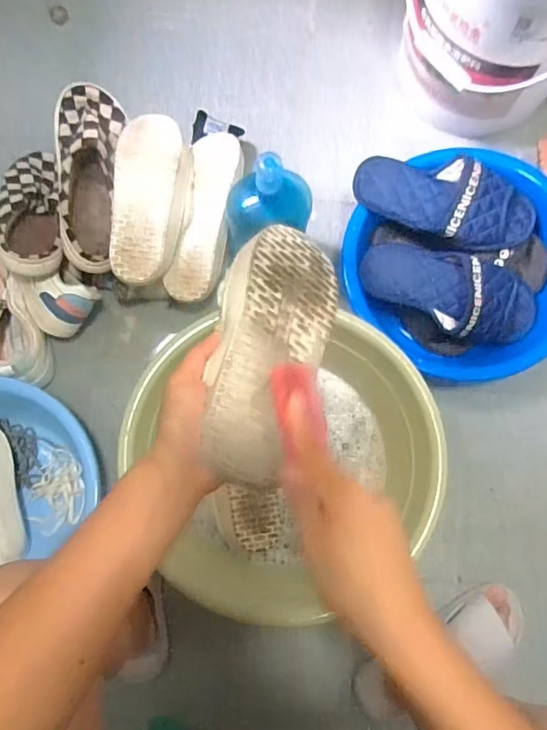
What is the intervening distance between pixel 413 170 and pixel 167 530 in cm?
64.6

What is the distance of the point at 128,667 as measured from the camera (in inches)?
27.28

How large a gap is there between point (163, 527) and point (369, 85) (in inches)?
33.25

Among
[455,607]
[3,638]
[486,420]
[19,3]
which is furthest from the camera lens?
[19,3]

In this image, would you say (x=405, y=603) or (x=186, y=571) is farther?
(x=186, y=571)

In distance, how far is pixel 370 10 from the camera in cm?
93.4

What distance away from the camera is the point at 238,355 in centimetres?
38.0

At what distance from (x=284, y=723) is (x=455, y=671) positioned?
1.896ft

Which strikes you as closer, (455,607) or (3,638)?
(3,638)

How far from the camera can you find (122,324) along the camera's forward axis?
0.852m

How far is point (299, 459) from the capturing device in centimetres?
33.8

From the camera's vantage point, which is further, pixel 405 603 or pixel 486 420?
pixel 486 420

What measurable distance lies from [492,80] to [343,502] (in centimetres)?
71.2

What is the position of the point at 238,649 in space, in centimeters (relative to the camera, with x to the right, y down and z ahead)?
(-5.4, 43.3, 74.0)

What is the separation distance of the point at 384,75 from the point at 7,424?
83.9 cm

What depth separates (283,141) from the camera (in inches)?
35.01

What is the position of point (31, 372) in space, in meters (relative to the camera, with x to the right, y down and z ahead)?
(-0.362, 0.013, 0.752)

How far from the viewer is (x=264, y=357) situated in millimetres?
394

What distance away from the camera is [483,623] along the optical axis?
0.698m

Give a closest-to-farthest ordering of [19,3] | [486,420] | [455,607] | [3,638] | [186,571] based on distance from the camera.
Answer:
[3,638] → [186,571] → [455,607] → [486,420] → [19,3]

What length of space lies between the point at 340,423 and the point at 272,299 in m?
0.385

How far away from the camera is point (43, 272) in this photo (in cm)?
71.9

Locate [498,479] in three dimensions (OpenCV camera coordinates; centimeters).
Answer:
(34.3, 17.8, 78.4)
